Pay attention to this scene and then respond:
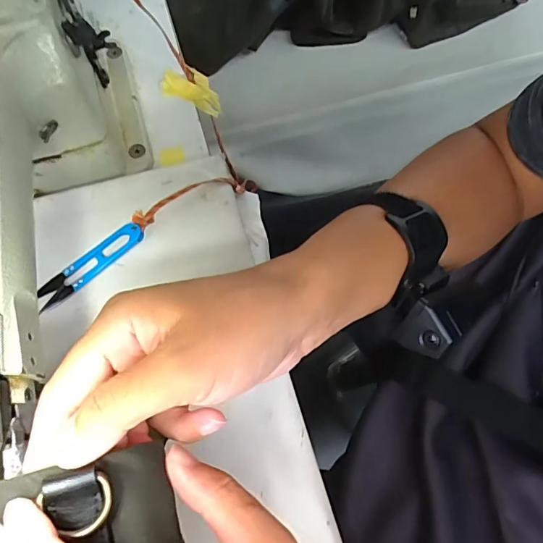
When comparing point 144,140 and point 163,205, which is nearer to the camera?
point 163,205

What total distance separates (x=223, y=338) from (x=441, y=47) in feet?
2.375

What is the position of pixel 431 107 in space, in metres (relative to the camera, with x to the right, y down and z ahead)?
(0.277, -0.283, 0.754)

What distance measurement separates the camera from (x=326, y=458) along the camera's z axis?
3.376 feet

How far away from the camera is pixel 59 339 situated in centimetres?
33.9

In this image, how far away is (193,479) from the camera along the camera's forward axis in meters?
0.192

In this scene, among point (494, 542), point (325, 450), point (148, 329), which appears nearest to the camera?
point (148, 329)

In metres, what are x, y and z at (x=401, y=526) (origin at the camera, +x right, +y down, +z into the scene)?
(0.111, 0.219, 0.375)

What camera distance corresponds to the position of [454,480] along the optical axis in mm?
379

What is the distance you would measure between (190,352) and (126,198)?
24.3 centimetres

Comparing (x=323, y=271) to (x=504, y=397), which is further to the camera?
(x=504, y=397)

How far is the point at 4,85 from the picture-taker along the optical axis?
0.834ft

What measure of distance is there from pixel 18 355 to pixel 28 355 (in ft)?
0.038

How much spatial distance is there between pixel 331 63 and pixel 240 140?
0.660 ft

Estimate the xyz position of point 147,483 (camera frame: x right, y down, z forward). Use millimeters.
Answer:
(-54, 93, 191)

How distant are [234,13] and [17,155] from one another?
0.472 meters

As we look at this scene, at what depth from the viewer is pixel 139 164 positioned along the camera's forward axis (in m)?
0.400

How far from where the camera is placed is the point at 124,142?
1.323ft

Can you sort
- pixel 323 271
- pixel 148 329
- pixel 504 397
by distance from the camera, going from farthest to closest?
1. pixel 504 397
2. pixel 323 271
3. pixel 148 329

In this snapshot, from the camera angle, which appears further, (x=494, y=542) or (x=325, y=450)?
(x=325, y=450)

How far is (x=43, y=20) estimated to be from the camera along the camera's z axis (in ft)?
0.859

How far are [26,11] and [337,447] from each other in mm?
1003

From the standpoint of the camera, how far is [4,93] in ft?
0.832
